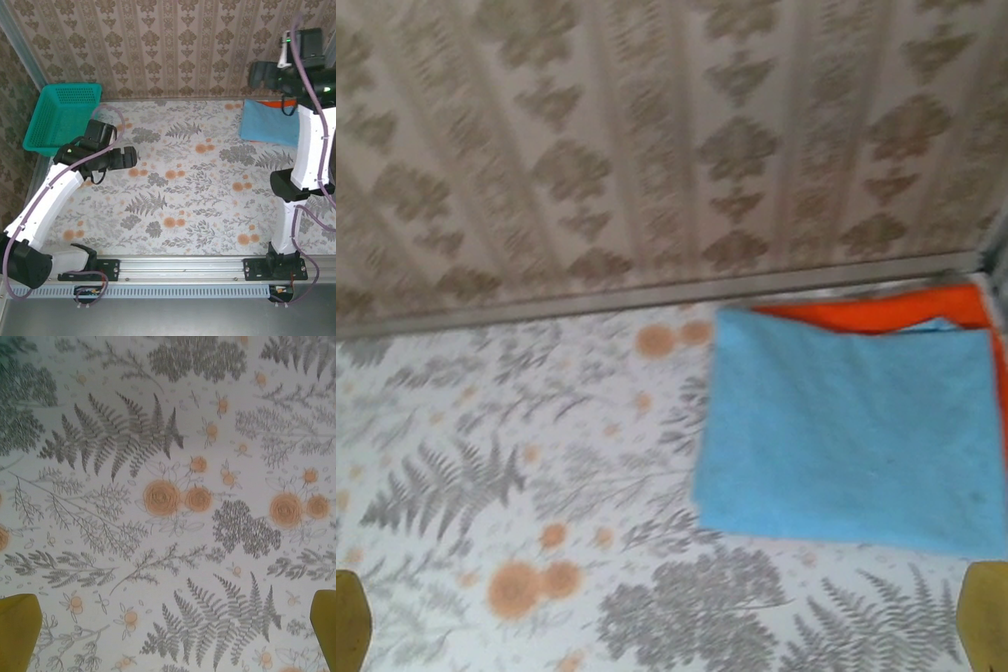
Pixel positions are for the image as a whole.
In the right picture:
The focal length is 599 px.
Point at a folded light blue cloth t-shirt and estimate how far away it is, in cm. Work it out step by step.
Location: (849, 428)
Endpoints: (707, 413), (1002, 444)
Size in the image = √((1002 - 707)² + (444 - 413)²) = 297 px
Real size ≈ 24.0 cm
Distance = focal length · real size / size in the image = 599 · 24.0 / 297 = 48.4 cm
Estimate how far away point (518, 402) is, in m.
0.589
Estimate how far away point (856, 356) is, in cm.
54.4
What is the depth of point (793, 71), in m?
0.433
